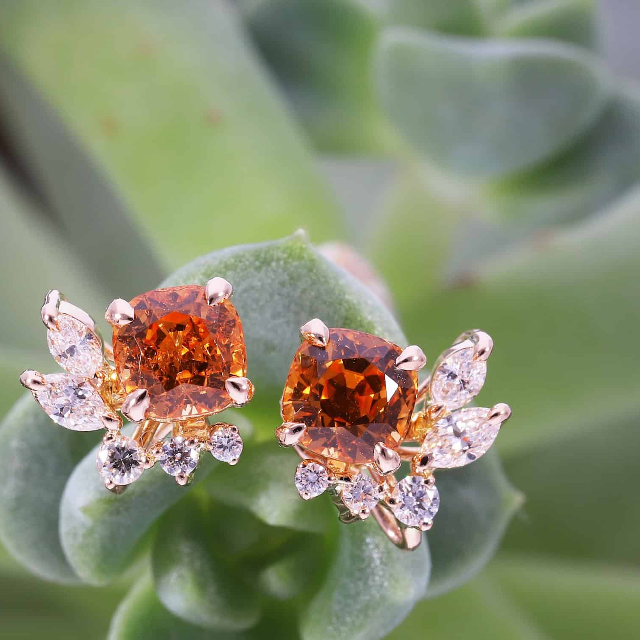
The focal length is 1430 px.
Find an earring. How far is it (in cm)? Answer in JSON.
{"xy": [149, 377], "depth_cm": 7.5}
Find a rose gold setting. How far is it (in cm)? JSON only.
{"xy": [365, 405], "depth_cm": 7.4}
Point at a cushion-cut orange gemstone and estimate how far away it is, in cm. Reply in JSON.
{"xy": [348, 395], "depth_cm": 7.4}
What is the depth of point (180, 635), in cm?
7.7
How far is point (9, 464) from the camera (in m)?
0.08
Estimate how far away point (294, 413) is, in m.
0.07
